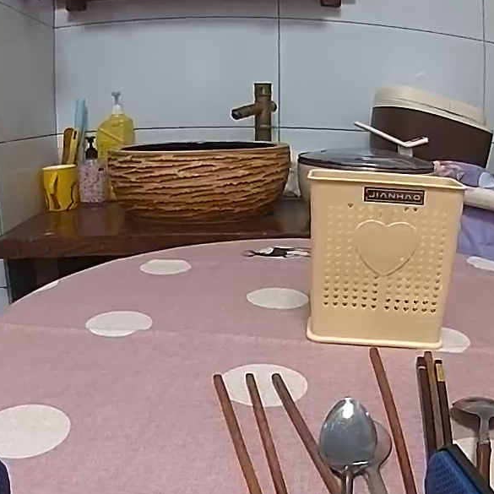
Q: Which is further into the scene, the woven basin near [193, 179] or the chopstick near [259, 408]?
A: the woven basin
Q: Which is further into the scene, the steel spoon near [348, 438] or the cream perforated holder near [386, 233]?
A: the cream perforated holder
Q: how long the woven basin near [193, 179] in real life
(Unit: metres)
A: ~0.348 m
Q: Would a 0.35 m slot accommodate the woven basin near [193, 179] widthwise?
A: yes
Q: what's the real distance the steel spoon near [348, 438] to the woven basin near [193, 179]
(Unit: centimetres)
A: ~69.6 cm
